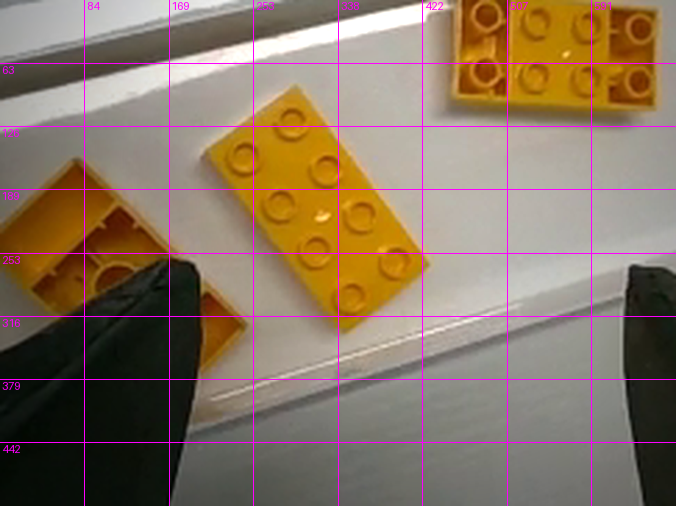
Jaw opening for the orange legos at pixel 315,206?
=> 3.1 centimeters
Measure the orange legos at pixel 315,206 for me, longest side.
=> 6.3 centimeters
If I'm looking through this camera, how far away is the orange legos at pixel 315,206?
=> 30.2 centimeters
